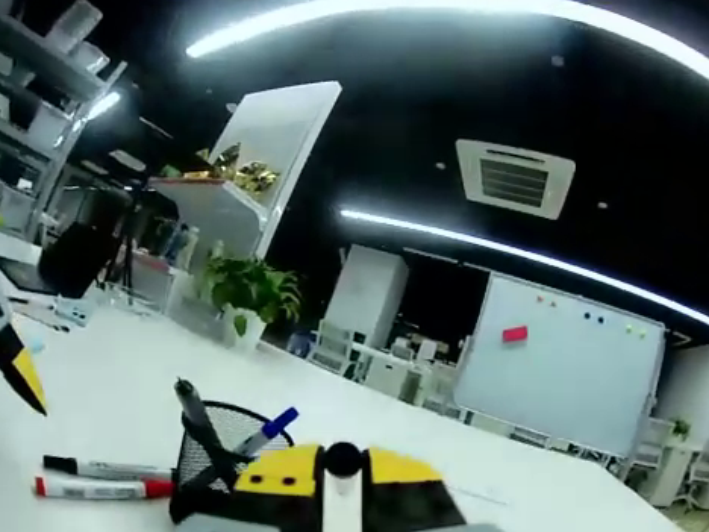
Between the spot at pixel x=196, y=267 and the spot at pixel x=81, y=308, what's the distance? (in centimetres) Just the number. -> 73.4
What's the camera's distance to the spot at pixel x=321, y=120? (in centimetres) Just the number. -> 146.6
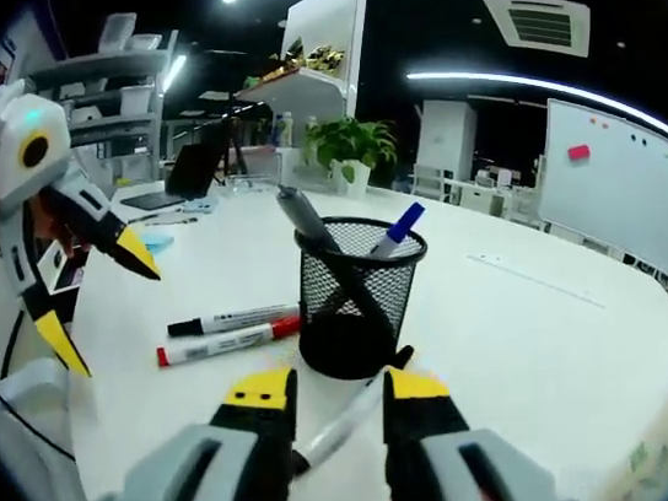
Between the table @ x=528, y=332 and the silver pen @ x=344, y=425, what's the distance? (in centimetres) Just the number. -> 22.8
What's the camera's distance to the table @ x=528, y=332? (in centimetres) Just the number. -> 21.9
